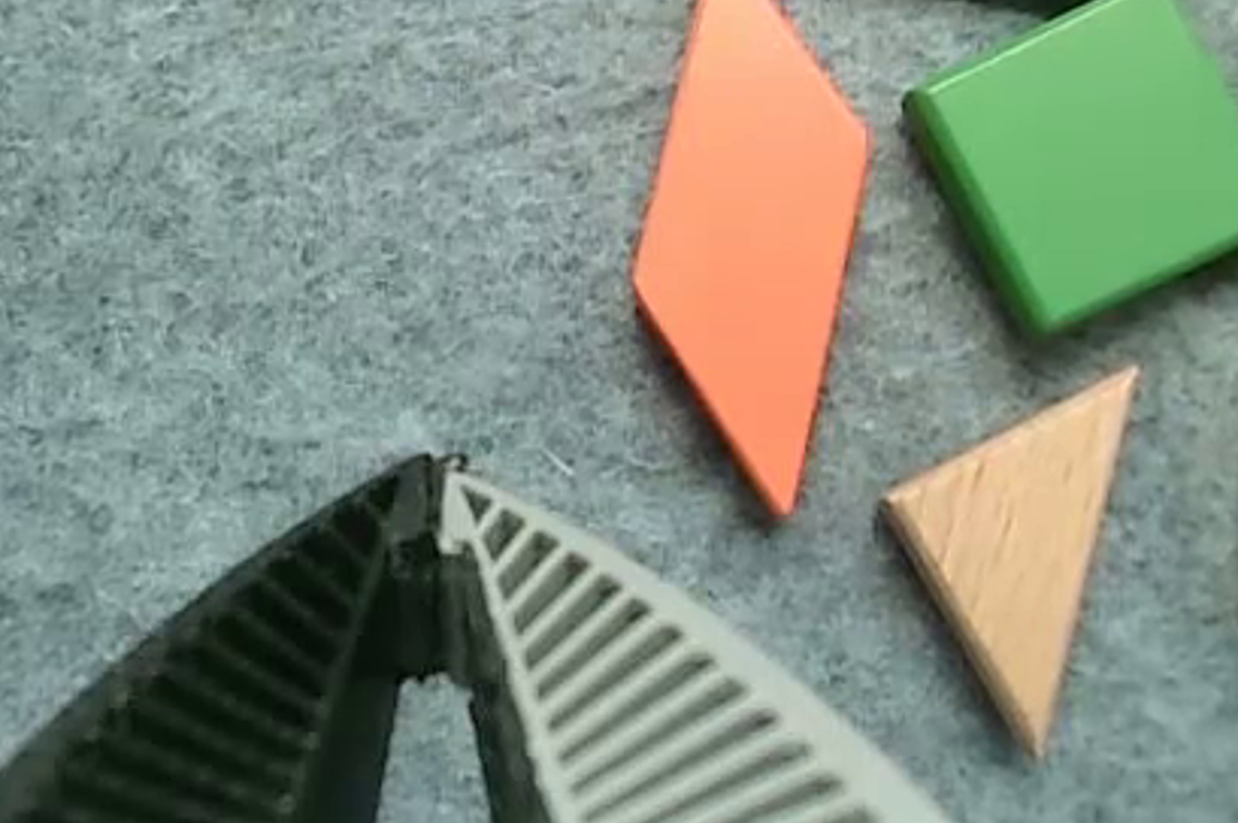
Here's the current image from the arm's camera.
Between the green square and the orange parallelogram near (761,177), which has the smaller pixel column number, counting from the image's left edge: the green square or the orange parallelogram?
the orange parallelogram

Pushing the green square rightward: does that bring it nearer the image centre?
no

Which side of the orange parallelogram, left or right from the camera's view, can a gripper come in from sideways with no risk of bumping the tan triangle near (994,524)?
left

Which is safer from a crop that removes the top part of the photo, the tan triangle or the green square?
the tan triangle

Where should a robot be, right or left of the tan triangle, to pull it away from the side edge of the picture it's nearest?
left

